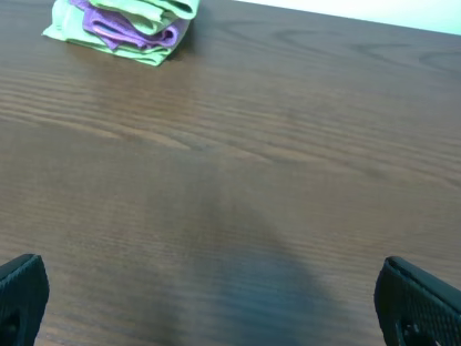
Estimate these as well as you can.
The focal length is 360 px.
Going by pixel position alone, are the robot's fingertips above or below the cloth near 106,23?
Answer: below
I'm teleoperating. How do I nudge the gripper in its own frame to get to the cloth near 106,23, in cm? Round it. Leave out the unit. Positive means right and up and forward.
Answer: (-11, 2, 33)
